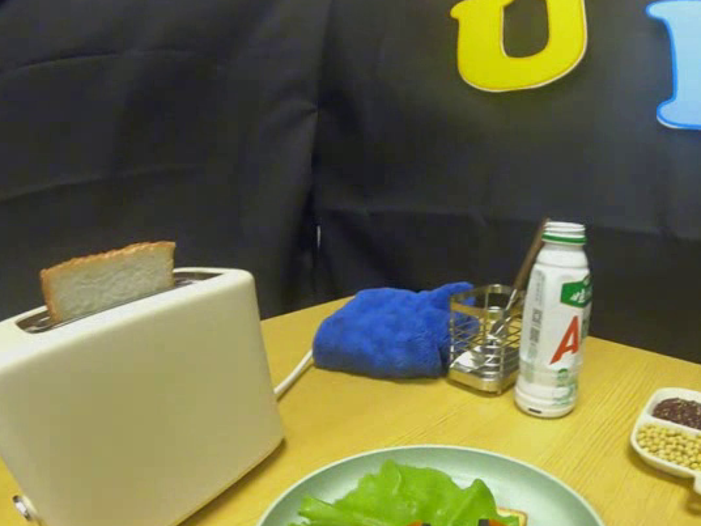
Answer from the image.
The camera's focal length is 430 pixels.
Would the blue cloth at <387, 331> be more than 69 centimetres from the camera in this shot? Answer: No
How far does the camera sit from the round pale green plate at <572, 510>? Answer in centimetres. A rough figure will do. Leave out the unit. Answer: 20
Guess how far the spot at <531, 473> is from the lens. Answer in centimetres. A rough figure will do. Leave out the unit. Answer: 24
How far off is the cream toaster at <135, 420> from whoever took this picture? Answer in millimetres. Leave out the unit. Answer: 226
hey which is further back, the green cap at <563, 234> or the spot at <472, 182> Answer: spot at <472, 182>
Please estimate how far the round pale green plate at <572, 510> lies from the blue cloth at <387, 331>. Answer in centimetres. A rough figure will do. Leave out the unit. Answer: 34
